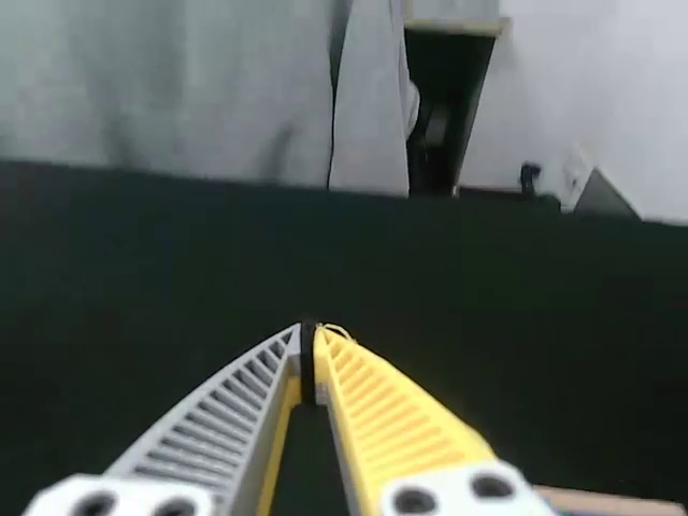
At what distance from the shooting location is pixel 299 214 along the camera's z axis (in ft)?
1.441

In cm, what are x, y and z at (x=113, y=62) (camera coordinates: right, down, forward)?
(-22.3, -19.2, 50.0)

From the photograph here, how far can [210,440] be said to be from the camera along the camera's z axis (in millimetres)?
85

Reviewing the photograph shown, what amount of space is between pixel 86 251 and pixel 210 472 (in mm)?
348

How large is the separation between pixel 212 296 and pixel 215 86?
302 mm

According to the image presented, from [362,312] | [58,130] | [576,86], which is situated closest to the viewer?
[362,312]

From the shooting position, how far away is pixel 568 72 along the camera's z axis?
137.6 centimetres

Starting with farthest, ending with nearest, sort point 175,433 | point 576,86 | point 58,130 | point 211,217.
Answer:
point 576,86 > point 58,130 > point 211,217 > point 175,433

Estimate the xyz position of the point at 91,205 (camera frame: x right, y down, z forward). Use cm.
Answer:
(-21.1, -4.0, 43.0)

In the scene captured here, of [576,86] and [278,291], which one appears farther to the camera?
[576,86]

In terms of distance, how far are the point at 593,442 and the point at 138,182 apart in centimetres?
41.9

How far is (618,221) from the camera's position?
46.3 cm

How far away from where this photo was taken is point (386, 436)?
0.088 m

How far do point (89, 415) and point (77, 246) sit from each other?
0.164 meters

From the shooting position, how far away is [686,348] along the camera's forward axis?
13.21 inches

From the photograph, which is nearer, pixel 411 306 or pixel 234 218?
pixel 411 306

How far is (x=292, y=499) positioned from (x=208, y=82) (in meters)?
0.454

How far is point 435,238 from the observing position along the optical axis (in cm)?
42.3

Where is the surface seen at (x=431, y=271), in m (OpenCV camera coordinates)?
(0.078, 0.015, 0.387)

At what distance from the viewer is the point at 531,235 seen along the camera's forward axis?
1.428 ft

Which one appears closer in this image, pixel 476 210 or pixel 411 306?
pixel 411 306

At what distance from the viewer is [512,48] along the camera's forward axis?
59.54 inches

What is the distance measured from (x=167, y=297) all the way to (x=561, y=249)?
324 mm
